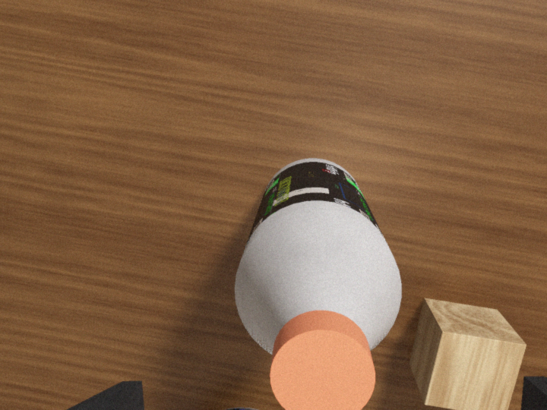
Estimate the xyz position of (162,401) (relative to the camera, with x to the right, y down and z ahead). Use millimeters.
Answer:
(-81, 144, 389)

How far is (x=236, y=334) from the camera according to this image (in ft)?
1.224

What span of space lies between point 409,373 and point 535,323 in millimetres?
91

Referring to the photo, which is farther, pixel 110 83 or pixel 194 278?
pixel 194 278

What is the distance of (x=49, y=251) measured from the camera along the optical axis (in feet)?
1.203

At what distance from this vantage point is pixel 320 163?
321mm

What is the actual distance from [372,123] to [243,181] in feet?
0.297

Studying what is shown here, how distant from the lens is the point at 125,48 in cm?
33.2

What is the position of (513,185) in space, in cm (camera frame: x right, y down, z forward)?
(15.3, -1.2, 33.8)

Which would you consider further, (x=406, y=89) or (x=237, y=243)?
(x=237, y=243)

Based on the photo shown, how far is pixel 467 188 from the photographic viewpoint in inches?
13.39

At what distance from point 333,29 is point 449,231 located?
0.487 ft

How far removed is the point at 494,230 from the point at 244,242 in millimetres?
164

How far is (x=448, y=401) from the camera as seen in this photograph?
32.1 cm

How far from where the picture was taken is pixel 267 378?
1.246ft

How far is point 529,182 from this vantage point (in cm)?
33.7

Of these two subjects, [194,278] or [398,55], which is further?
[194,278]
